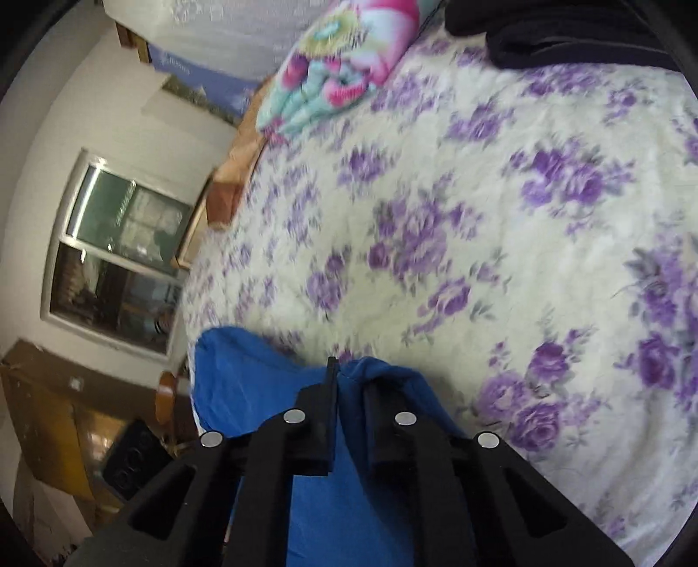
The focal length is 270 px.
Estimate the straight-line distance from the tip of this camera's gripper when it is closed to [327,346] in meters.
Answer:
0.063

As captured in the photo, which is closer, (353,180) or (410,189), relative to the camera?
(410,189)

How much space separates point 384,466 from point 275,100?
21.08 inches

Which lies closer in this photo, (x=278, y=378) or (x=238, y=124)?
(x=278, y=378)

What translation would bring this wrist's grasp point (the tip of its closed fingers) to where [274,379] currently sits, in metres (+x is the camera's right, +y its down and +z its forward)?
(-0.052, 0.017, 0.039)

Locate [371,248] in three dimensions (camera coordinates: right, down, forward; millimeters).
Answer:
(14, -34, 183)

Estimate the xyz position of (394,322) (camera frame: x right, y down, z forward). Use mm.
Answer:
(25, 14, 152)

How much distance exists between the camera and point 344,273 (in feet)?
0.643

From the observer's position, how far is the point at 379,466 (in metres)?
0.064

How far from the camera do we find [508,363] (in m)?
0.098

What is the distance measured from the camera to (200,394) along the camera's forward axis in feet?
0.734

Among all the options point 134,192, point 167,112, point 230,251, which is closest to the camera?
point 230,251

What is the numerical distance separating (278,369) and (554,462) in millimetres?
167

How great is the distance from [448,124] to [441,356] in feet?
0.535

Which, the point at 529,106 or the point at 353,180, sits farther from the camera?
the point at 353,180

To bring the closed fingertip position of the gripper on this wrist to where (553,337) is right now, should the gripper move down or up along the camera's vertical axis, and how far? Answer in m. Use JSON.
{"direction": "up", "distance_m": 0.021}

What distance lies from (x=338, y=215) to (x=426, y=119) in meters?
0.111

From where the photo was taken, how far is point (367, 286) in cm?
17.6

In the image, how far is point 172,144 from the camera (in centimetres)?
117.6

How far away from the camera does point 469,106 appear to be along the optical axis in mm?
148

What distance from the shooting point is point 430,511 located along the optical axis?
0.146 feet

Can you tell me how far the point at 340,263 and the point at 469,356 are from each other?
0.121 metres

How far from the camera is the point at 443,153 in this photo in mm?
156

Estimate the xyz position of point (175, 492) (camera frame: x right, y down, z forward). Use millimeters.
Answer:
(-45, 50, 44)

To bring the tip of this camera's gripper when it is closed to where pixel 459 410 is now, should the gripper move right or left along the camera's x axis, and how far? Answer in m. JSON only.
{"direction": "right", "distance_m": 0.048}

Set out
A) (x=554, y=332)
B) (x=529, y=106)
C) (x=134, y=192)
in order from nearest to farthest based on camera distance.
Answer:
(x=554, y=332), (x=529, y=106), (x=134, y=192)

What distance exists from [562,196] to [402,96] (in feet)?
0.629
